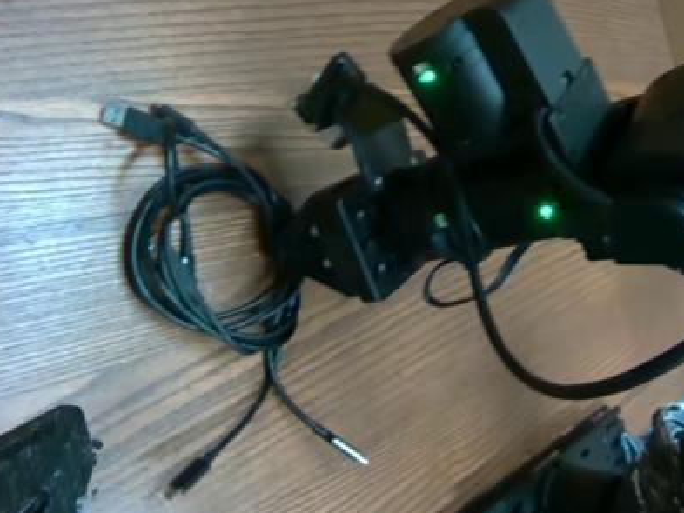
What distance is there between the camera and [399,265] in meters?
0.33

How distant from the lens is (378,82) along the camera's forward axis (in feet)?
1.60

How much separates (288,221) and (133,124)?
0.12 m

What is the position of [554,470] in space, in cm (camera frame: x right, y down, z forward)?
(19.3, 19.5, 50.8)

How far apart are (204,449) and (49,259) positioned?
149 millimetres

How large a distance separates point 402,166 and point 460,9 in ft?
0.36

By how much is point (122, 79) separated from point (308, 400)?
0.827 ft

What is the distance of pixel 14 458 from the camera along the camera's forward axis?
0.258 feet

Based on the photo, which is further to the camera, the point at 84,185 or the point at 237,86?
the point at 237,86

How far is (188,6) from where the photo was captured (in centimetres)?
39.7

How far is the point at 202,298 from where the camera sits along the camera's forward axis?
1.200 ft

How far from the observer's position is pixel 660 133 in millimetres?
211

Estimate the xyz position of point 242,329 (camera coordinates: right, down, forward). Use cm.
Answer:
(-6.6, 4.9, 38.3)

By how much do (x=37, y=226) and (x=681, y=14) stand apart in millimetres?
929

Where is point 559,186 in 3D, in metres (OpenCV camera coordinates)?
(0.097, -0.031, 0.245)

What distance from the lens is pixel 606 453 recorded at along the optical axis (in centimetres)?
57.7

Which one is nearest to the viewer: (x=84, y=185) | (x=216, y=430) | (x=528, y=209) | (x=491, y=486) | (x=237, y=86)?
(x=528, y=209)

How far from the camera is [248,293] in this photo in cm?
39.7

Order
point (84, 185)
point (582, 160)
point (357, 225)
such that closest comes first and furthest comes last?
point (582, 160), point (357, 225), point (84, 185)

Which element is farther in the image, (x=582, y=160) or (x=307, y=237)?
(x=307, y=237)

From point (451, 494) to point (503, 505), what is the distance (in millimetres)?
45

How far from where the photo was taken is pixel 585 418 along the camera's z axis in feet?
1.97

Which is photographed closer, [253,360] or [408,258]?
[408,258]
